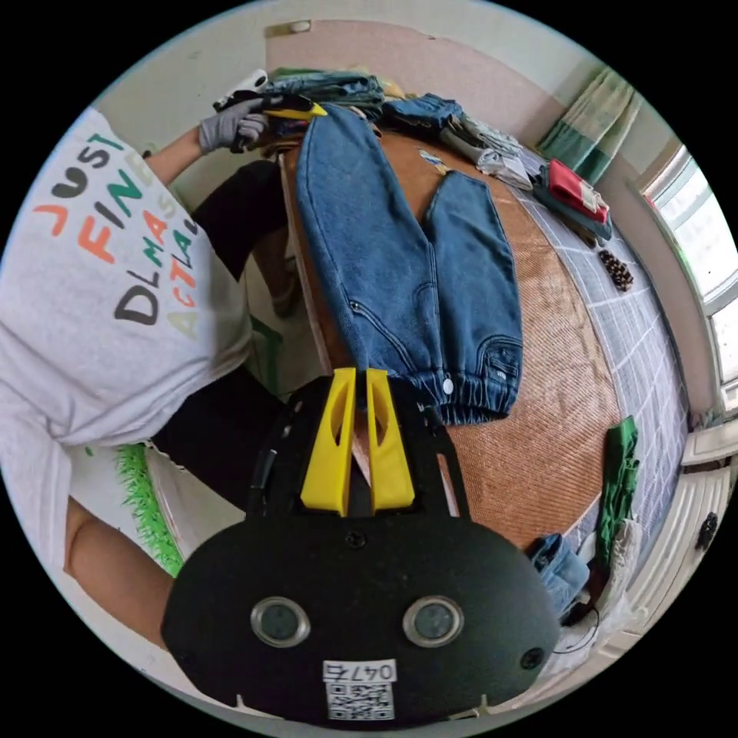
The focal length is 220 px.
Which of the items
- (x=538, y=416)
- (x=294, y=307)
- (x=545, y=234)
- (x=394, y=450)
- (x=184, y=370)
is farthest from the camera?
(x=294, y=307)

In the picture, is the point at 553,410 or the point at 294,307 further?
the point at 294,307

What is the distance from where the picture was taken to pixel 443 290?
1.015 feet

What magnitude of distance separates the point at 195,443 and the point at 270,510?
357 mm

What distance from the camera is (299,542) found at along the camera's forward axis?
0.044 meters

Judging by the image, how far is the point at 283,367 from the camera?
87.7 cm

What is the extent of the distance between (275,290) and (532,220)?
97.8 centimetres

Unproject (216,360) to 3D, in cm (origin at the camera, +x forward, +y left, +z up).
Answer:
(34.3, 29.2, 2.9)

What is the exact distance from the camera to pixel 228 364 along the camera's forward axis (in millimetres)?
380

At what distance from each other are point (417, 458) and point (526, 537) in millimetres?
459

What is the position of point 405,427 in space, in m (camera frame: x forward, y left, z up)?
(0.084, -0.013, -0.020)

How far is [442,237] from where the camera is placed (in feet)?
1.095

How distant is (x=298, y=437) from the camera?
0.079m

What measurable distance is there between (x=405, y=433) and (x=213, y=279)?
46.0 centimetres

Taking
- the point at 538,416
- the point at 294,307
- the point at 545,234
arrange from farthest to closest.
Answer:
the point at 294,307 > the point at 545,234 > the point at 538,416

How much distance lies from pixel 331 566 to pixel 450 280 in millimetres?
370

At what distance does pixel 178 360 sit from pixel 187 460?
17.5 centimetres

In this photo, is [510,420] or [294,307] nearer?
[510,420]

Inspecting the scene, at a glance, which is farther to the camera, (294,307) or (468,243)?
(294,307)

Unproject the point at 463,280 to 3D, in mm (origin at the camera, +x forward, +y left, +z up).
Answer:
(328, -153, 160)

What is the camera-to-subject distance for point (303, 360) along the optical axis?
0.891 m

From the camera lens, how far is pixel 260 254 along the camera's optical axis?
2.048 ft

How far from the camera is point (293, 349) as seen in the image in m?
0.894
